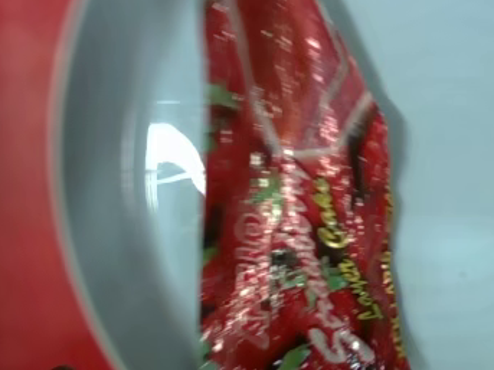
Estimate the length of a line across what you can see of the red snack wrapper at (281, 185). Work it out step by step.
Actual size ≈ 4.3 cm
Endpoints: (208, 185), (388, 185)
Size in pixels = 388 − 208 = 180 px
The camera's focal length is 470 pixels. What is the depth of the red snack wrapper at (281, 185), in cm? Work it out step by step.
Distance = focal length × actual size ÷ size in pixels = 470 × 4.3 ÷ 180 = 11.2 cm
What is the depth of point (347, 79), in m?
0.11
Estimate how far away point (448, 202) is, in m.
0.12
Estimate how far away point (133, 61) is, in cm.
11.8
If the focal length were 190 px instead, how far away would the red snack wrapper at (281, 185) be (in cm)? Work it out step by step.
Distance = focal length × actual size ÷ size in pixels = 190 × 4.3 ÷ 180 = 4.5 cm
